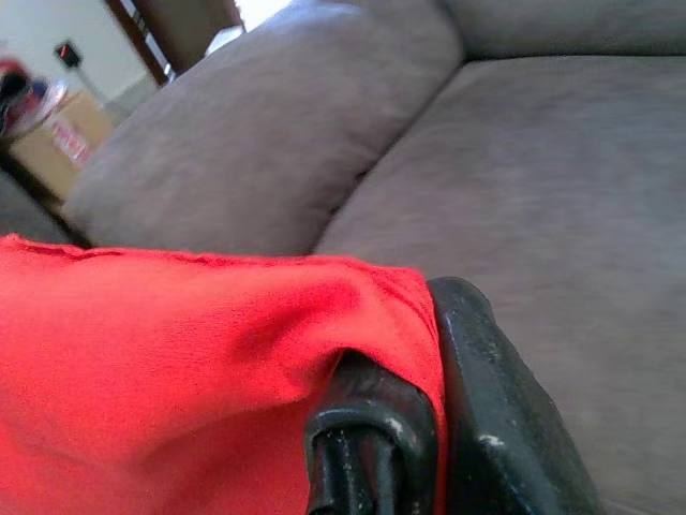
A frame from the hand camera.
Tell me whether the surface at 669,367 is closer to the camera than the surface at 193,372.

Nope.

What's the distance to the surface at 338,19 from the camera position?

Approximately 0.54 m.

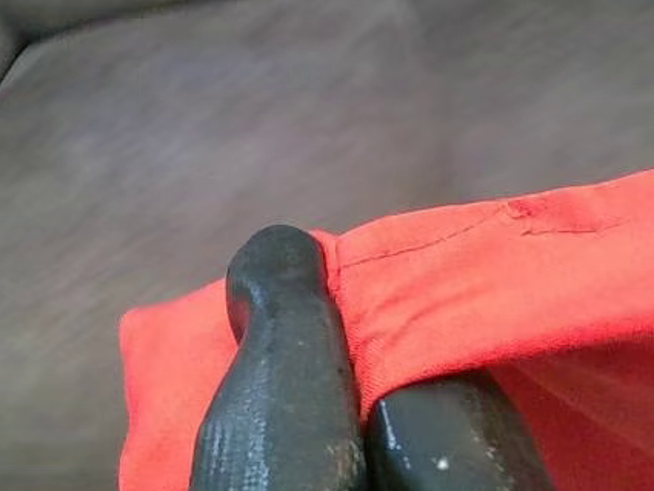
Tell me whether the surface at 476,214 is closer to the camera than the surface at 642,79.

Yep.

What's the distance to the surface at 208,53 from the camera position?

Approximately 0.59 m.

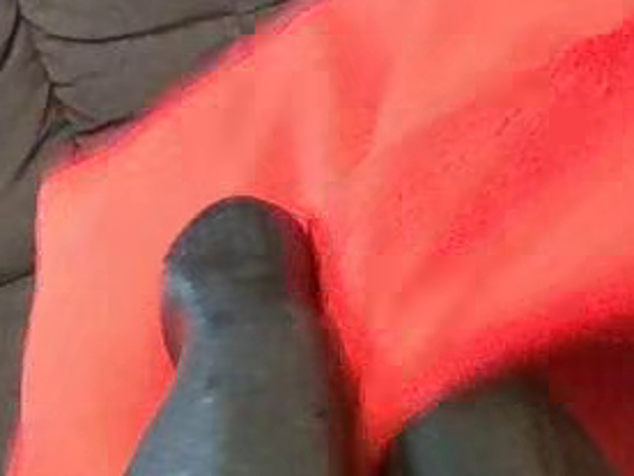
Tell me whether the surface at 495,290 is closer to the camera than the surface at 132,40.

Yep.

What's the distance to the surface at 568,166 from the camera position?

Approximately 0.07 m.

